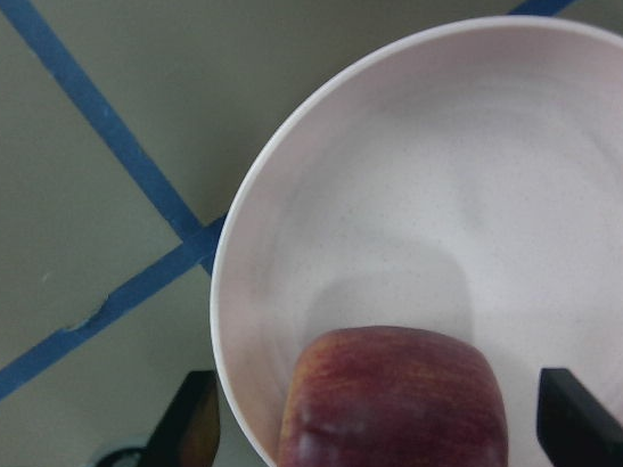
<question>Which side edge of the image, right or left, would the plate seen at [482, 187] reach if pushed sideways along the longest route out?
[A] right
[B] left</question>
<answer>B</answer>
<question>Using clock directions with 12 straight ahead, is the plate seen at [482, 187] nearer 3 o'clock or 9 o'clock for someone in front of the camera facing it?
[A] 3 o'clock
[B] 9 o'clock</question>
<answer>B</answer>
